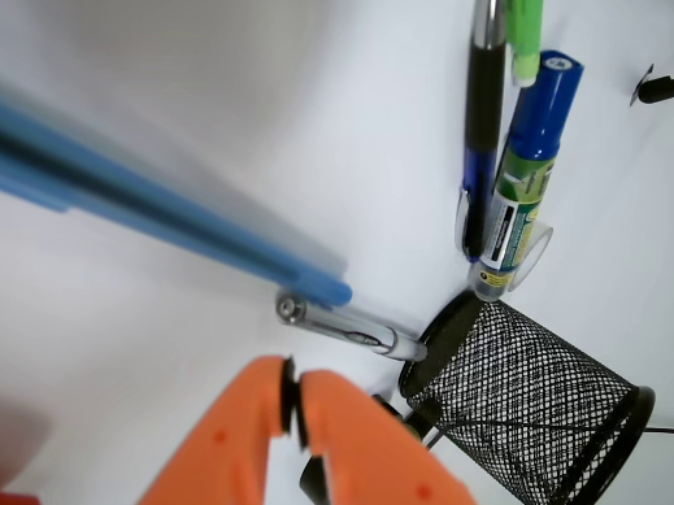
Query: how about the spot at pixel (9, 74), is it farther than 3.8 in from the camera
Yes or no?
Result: No
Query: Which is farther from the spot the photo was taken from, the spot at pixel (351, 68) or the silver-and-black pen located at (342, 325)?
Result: silver-and-black pen located at (342, 325)
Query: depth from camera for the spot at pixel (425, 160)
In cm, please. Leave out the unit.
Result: 13.7
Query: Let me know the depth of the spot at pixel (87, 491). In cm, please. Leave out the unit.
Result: 10.0
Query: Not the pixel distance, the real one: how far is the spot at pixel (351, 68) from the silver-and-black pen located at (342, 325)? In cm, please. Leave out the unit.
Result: 7.5
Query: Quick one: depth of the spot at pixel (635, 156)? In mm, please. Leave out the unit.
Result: 444
